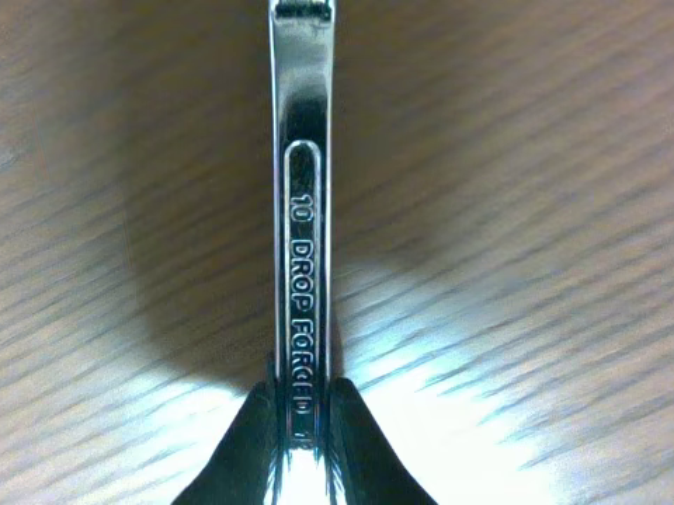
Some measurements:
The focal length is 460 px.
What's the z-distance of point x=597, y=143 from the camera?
8.7 centimeters
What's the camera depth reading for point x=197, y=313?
9.2 centimeters
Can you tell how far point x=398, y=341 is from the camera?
9.8 centimeters
